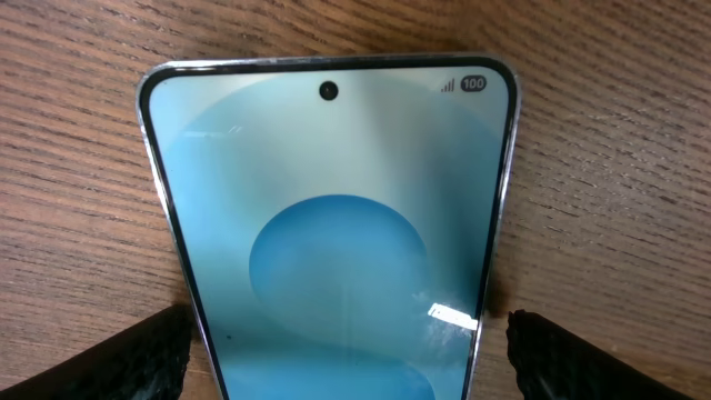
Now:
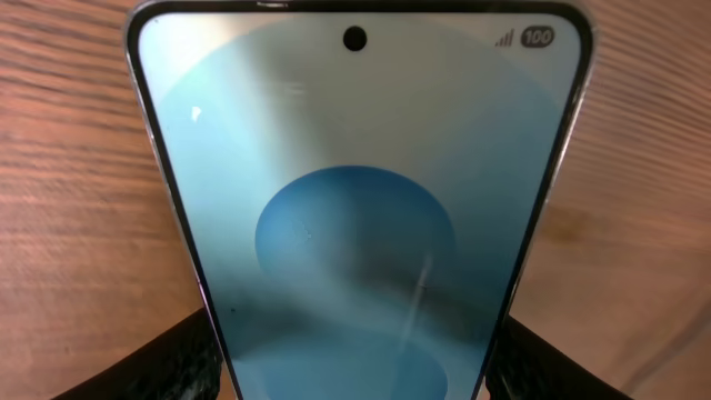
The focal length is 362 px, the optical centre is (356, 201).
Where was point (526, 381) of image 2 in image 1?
on the gripper
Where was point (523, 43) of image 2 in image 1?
moved
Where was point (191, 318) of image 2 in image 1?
on the gripper
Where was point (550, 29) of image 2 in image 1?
moved
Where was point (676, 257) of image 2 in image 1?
out of view
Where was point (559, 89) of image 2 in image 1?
moved
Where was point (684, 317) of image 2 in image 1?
out of view
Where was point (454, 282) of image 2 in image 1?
moved
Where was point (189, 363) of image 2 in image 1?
on the gripper
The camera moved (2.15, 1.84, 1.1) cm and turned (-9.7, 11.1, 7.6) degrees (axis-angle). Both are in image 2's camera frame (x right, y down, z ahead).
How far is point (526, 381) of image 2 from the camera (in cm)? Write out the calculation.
Match in image 1: it moves with the camera, so can't triangulate
Depth ≈ 7.5 cm
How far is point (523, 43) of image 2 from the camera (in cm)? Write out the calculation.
Match in image 1: it moved, so can't triangulate
Depth ≈ 5.3 cm
